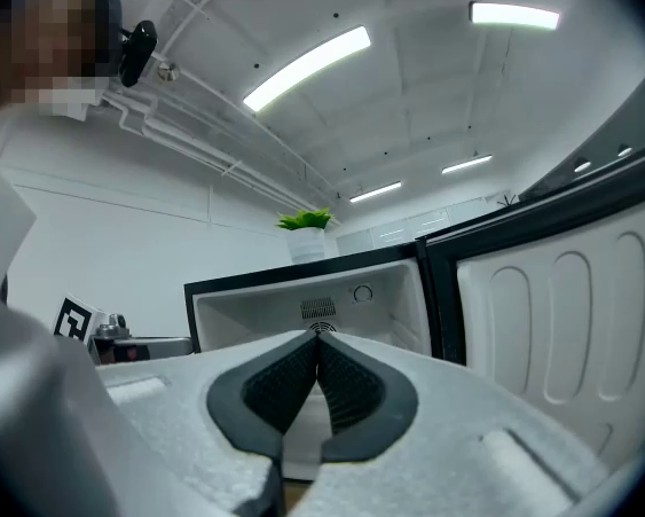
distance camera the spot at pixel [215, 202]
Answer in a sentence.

The depth of the spot at pixel [215, 202] is 2321 millimetres.

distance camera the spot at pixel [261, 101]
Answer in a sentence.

The depth of the spot at pixel [261, 101] is 1215 millimetres.

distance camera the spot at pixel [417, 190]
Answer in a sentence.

The depth of the spot at pixel [417, 190] is 4285 millimetres.

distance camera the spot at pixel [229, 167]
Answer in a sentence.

The depth of the spot at pixel [229, 167] is 1985 millimetres.

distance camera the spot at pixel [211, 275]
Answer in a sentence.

The depth of the spot at pixel [211, 275] is 2085 millimetres.

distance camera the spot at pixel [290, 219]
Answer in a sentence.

The depth of the spot at pixel [290, 219] is 421 millimetres.

